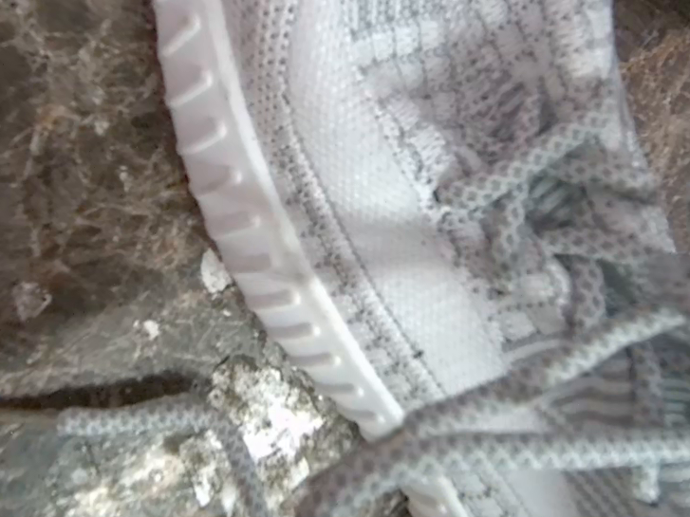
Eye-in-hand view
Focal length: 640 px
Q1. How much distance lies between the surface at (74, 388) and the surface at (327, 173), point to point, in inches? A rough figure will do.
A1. The actual distance between the surface at (74, 388) and the surface at (327, 173) is close to 3 inches.

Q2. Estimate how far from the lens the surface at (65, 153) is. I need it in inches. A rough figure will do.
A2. Seen from the camera, the surface at (65, 153) lies at a depth of 5 inches.

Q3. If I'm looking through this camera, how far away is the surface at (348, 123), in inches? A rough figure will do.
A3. From the viewpoint of this photo, the surface at (348, 123) is 4 inches away.

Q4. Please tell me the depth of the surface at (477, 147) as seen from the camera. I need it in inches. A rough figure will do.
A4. The depth of the surface at (477, 147) is 5 inches.

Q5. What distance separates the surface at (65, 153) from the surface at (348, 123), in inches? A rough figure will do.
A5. The estimated distance from the surface at (348, 123) to the surface at (65, 153) is 2 inches.

